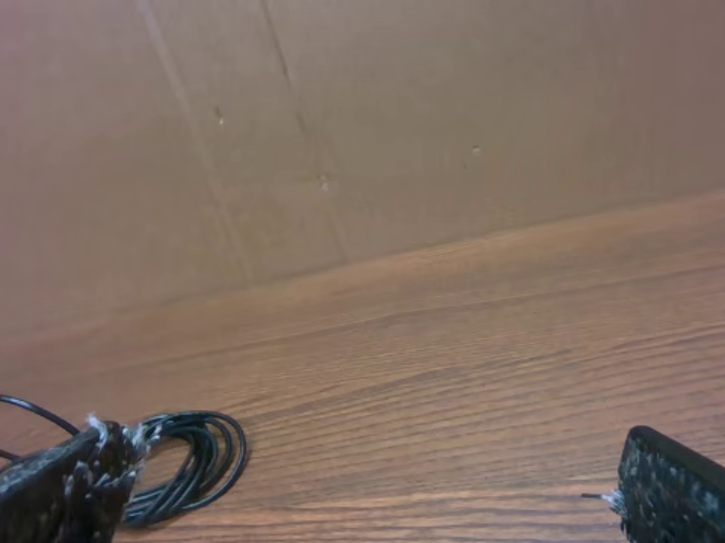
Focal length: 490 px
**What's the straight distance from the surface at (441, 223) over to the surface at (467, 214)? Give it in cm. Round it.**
3 centimeters

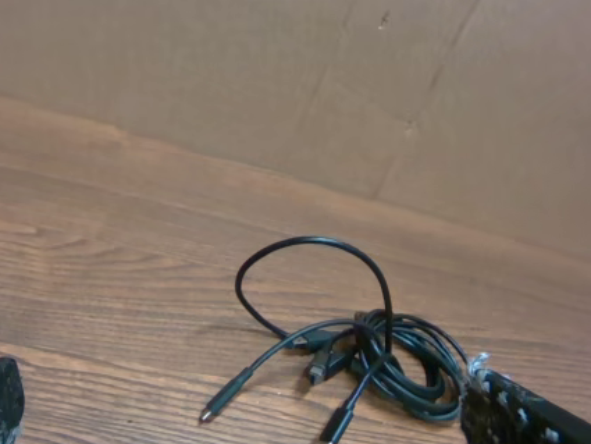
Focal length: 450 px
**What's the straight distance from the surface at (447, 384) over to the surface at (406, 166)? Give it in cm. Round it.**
35 centimeters

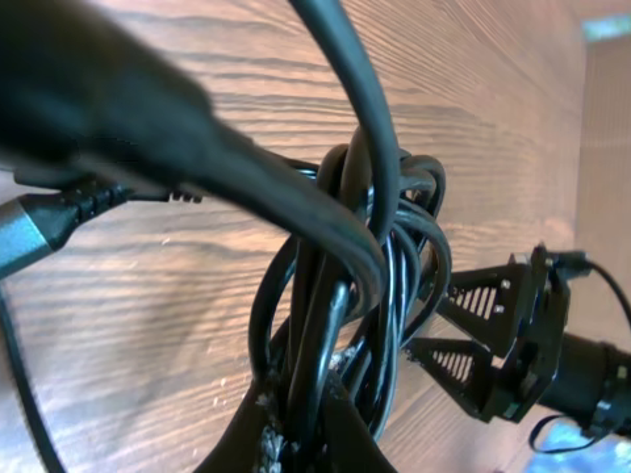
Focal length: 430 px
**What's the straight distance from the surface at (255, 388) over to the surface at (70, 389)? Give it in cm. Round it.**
14 centimeters

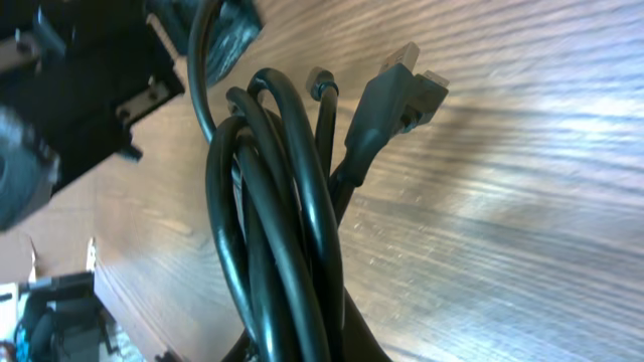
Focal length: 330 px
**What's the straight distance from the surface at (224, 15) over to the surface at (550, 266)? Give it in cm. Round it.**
21 centimeters

